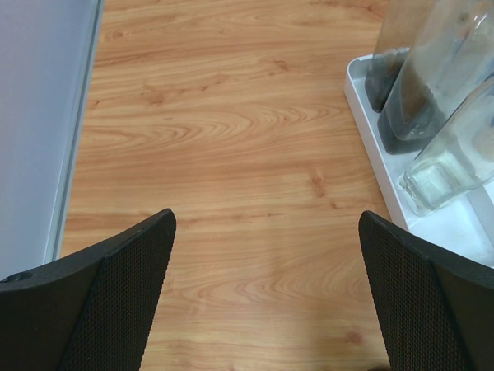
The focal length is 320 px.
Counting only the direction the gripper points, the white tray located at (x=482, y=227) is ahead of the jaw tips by 10.4 cm.
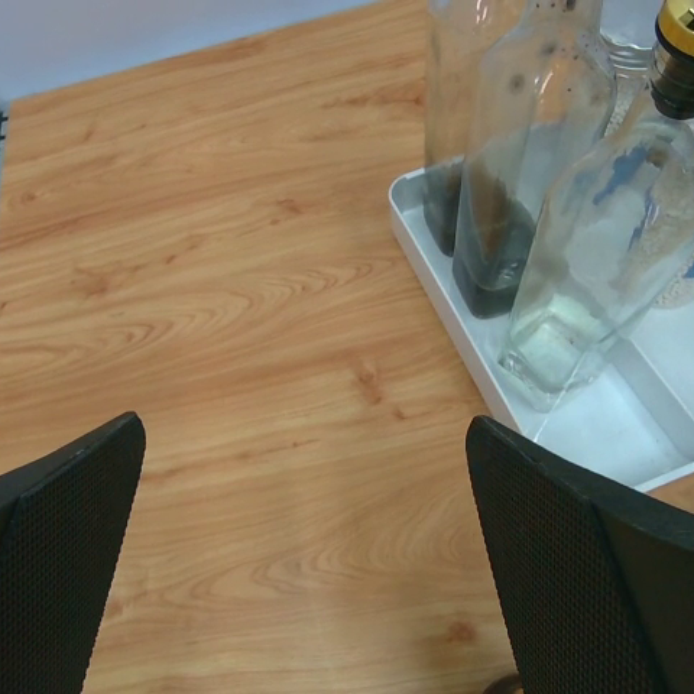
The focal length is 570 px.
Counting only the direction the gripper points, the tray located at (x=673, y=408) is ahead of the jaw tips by 11.7 cm.
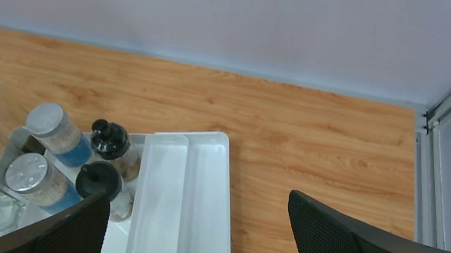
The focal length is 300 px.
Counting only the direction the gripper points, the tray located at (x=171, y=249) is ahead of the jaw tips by 11.7 cm.
